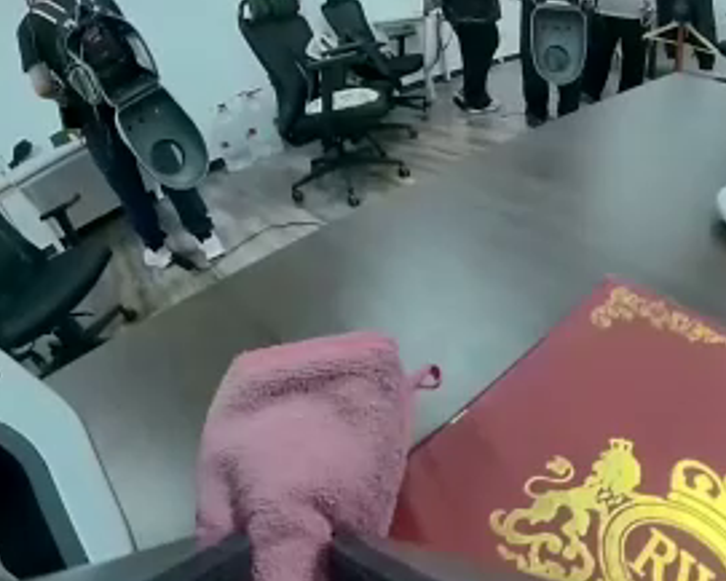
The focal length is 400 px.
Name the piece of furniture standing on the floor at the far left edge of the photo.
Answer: black office chair
Please tell me the depth of the spot at pixel column 12, row 253 as seen from the camera.
Answer: 122.2 centimetres
What is the distance between the camera and the spot at pixel column 478, row 65?
Answer: 301.0 centimetres
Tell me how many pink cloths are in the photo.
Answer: one
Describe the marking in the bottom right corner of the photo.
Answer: gold crest with a lion
ok so the spot at pixel column 400, row 223 and the spot at pixel column 129, row 301, which one is further away from the camera in this shot
Answer: the spot at pixel column 129, row 301
What's the distance from my viewpoint to the cloth @ column 306, row 432?
Answer: 11.6 centimetres
